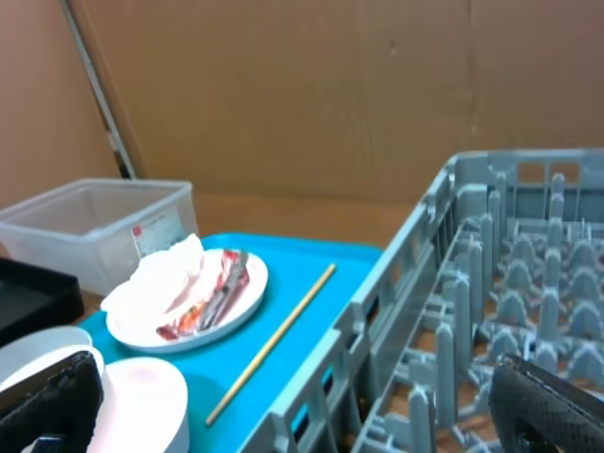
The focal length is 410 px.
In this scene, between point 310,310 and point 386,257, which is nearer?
point 386,257

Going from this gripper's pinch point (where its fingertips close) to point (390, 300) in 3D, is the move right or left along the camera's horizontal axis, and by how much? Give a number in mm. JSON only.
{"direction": "right", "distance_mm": 70}

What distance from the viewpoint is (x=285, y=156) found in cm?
74.4

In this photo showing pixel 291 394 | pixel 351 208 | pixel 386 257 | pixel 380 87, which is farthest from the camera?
pixel 351 208

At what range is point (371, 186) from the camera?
673 millimetres

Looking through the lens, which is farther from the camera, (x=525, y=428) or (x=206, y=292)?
(x=206, y=292)

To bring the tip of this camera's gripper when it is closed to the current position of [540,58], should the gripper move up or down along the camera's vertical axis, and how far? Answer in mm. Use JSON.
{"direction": "up", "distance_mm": 232}

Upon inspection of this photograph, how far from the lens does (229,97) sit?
75.6 cm

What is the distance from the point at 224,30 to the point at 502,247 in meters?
0.56

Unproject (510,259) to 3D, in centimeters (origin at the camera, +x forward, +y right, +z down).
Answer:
(42.9, 21.7, 3.5)

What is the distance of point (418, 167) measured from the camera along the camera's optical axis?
0.62m

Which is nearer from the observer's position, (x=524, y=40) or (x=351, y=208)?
(x=524, y=40)

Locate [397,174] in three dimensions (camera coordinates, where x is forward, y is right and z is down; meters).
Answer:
(0.641, 0.148, -0.081)

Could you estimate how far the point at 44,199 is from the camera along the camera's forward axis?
70.2 centimetres

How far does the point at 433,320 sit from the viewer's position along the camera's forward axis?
0.37 m

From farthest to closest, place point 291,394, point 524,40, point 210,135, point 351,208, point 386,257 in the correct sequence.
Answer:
point 210,135, point 351,208, point 524,40, point 386,257, point 291,394

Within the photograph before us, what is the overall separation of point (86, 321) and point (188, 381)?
18.0cm

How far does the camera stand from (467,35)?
0.51 m

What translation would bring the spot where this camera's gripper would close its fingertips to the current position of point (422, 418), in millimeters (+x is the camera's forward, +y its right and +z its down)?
(109, 62, 61)

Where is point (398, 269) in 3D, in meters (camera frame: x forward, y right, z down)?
(0.322, 0.075, 0.034)

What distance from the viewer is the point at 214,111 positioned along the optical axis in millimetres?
795

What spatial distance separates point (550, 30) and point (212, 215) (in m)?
0.57

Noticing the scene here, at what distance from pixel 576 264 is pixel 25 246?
69.4 cm

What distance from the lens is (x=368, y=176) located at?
669 millimetres

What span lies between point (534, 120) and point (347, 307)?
1.328ft

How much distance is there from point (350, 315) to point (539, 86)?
1.344ft

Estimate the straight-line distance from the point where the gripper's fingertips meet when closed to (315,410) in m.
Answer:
0.14
